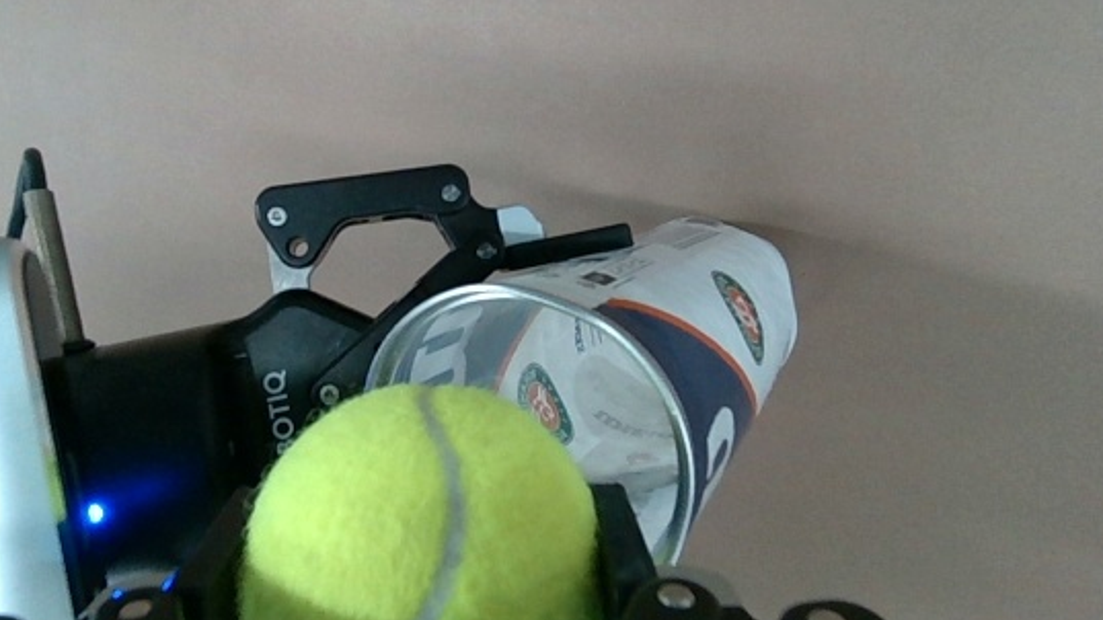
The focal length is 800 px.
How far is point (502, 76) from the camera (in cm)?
39.3
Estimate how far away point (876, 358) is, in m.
0.32
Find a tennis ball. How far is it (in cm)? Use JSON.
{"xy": [417, 553], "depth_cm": 11.4}
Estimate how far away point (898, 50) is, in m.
0.30
